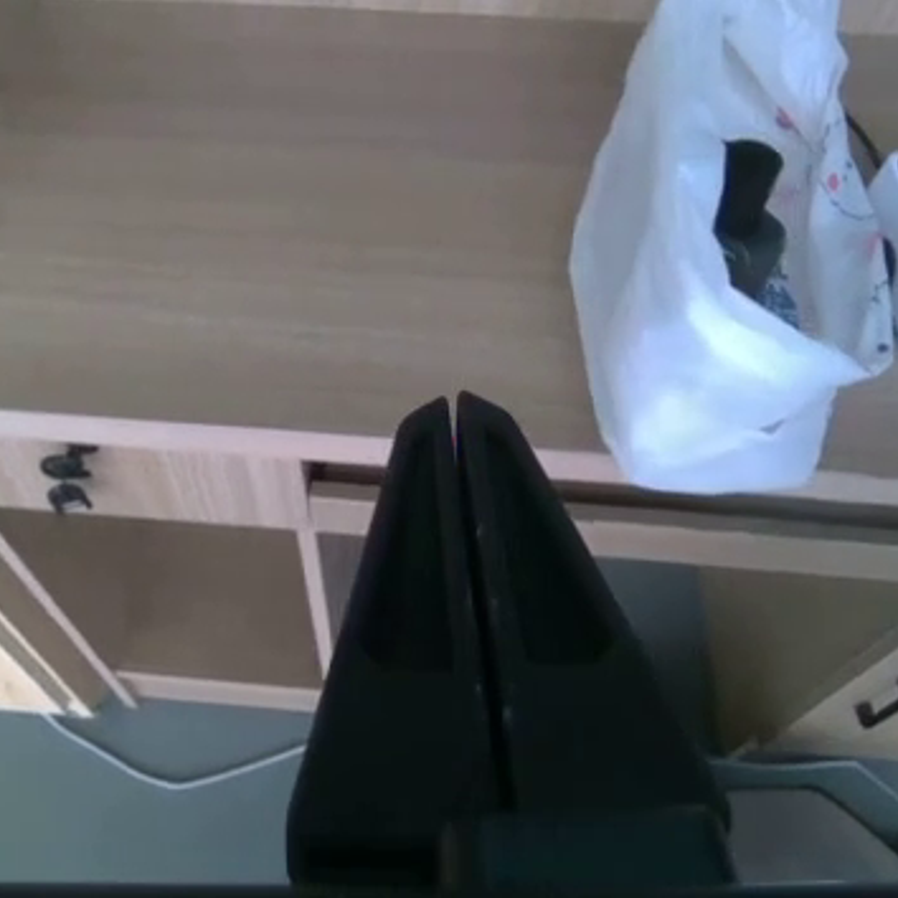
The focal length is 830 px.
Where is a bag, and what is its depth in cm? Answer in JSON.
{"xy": [716, 369], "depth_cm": 39.2}
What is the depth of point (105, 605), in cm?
97.4
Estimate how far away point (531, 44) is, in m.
0.737
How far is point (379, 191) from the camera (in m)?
0.616
